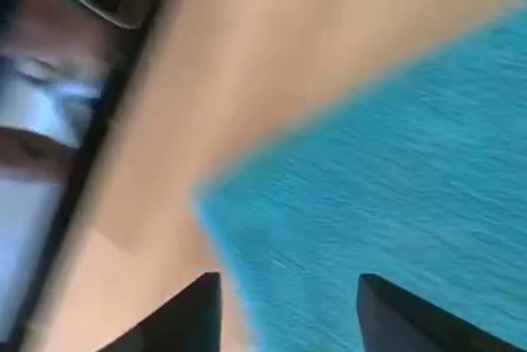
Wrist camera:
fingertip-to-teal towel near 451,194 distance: 3.1 in
